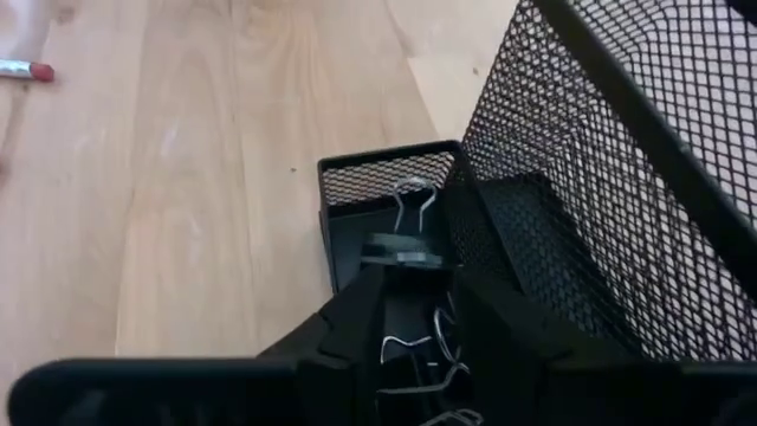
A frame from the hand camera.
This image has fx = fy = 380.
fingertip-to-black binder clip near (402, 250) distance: 37 mm
